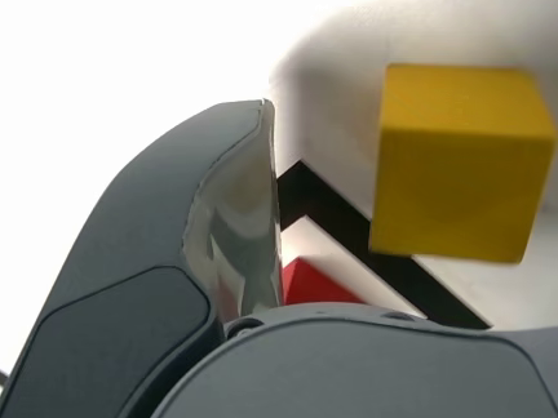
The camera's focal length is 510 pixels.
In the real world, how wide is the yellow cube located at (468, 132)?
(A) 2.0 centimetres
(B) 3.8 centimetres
B
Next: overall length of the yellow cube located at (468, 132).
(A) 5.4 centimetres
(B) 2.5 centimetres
A
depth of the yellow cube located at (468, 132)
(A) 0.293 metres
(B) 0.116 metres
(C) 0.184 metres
B
